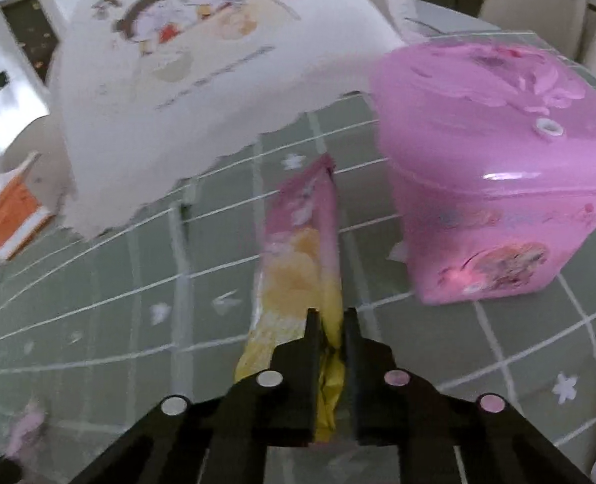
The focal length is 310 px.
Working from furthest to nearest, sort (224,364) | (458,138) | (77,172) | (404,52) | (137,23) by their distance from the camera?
1. (77,172)
2. (137,23)
3. (224,364)
4. (404,52)
5. (458,138)

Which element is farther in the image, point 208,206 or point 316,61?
point 316,61

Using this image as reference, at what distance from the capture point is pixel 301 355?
90 mm

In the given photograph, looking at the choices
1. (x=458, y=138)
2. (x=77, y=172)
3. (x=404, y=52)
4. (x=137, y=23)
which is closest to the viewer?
(x=458, y=138)

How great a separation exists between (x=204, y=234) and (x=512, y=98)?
0.612 ft

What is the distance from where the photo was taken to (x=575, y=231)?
0.067 metres

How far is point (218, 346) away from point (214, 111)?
0.193 meters

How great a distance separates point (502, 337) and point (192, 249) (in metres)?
0.185

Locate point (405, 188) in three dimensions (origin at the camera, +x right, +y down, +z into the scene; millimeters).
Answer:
(27, -14, 74)

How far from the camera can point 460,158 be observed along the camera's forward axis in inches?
2.35

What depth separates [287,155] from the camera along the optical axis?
22.2 centimetres

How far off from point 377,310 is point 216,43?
0.826 feet

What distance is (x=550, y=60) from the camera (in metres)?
0.068

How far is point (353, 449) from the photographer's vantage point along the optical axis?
0.343 ft

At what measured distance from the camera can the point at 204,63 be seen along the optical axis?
0.760ft

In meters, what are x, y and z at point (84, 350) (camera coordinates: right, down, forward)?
(-0.160, 0.079, 0.180)

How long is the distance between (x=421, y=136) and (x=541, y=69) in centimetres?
5.6

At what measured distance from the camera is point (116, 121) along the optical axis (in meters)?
0.234

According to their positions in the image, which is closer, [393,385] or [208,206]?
[393,385]

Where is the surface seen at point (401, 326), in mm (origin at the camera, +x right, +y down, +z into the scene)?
(45, 38, 129)

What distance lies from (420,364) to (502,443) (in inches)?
2.76

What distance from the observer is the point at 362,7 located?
22.8 centimetres

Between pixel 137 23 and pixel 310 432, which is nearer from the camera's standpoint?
pixel 310 432
